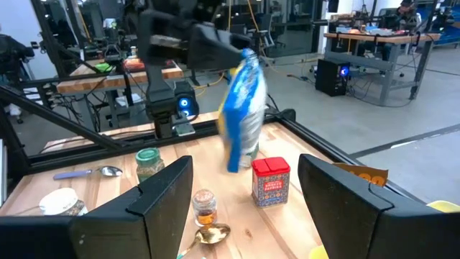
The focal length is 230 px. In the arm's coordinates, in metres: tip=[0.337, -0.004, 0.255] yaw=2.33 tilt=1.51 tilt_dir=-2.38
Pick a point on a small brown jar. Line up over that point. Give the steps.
Small brown jar: at (203, 205)
Going straight down, the gripper lands: below the image
Offset right in the image ≈ -0.073 m
Offset up in the image ≈ 0.212 m
Image right, in the arm's axes = (cos(yaw), sin(yaw)) = (cos(2.33), sin(2.33)) = (-0.688, 0.725)
Image up, in the arm's axes = (-sin(yaw), cos(yaw)) = (-0.725, -0.688)
Move = offset right × image right + offset up × image up = -0.073 × (-0.688, 0.725) + 0.212 × (-0.725, -0.688) = (-0.103, -0.199) m
New position = tip + move = (0.337, -0.004) + (-0.103, -0.199) = (0.234, -0.203) m
Distance to move = √((-0.103)² + (-0.199)²) = 0.224 m
Lined up to begin with (within 0.02 m)? 0.224 ≥ 0.02, so no
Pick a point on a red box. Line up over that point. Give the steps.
Red box: at (271, 182)
Going straight down, the gripper lands: below the image
Offset right in the image ≈ 0.046 m
Offset up in the image ≈ 0.254 m
Image right, in the arm's axes = (cos(yaw), sin(yaw)) = (cos(2.33), sin(2.33)) = (-0.688, 0.725)
Image up, in the arm's axes = (-sin(yaw), cos(yaw)) = (-0.725, -0.688)
Move = offset right × image right + offset up × image up = 0.046 × (-0.688, 0.725) + 0.254 × (-0.725, -0.688) = (-0.216, -0.141) m
New position = tip + move = (0.337, -0.004) + (-0.216, -0.141) = (0.121, -0.145) m
Distance to move = √((-0.216)² + (-0.141)²) = 0.258 m
Lined up to begin with (within 0.02 m)? 0.258 ≥ 0.02, so no
